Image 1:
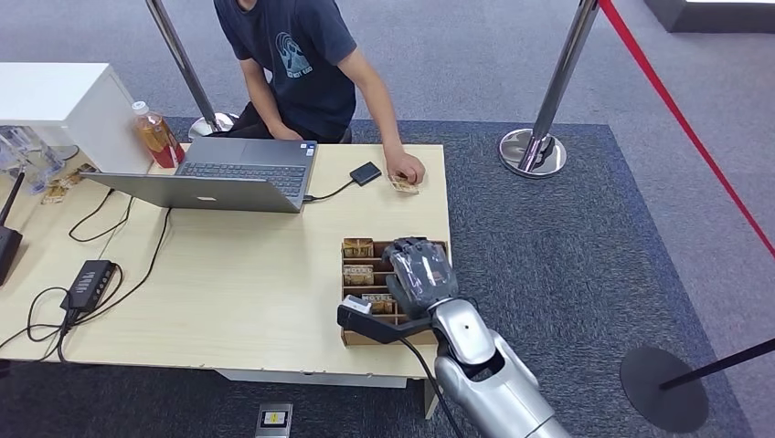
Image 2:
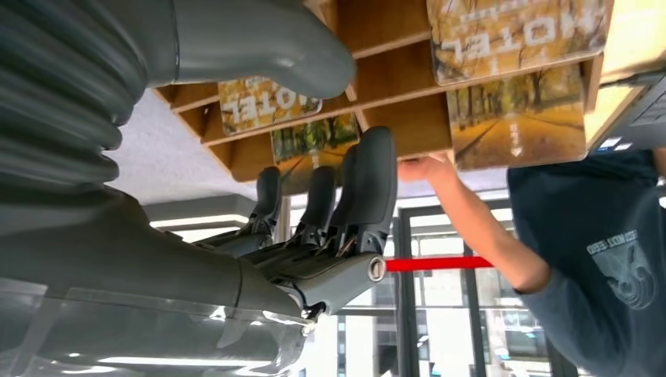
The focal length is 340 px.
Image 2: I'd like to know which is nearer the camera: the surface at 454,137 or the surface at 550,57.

surface at 550,57

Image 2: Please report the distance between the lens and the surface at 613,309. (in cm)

54.6

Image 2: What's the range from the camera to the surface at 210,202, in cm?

305.4

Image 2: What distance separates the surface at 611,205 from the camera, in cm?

60.1

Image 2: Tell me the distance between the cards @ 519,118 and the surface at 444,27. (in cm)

5.6

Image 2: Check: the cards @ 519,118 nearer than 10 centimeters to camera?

Nope.

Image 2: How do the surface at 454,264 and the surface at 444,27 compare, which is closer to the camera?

surface at 444,27

